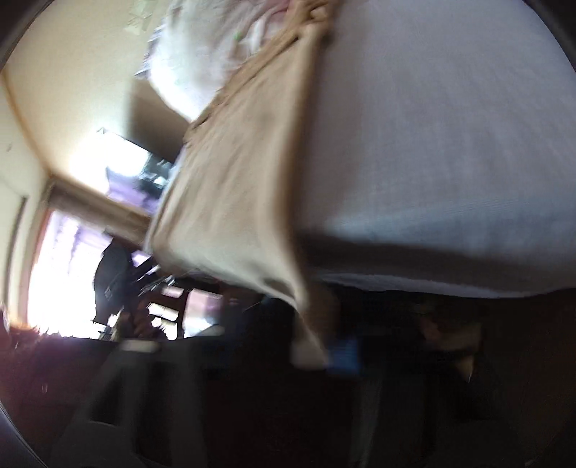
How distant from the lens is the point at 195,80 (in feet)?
1.491

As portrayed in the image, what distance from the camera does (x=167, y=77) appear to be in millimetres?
461

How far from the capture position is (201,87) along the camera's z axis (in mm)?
479

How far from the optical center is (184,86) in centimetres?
48.3

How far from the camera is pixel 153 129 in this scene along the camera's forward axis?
90.9 centimetres

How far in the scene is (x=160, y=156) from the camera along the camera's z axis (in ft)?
3.548

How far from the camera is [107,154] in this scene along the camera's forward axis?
1682mm

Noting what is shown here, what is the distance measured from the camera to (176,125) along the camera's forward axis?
899 mm

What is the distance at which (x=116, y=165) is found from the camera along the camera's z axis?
5.993 feet
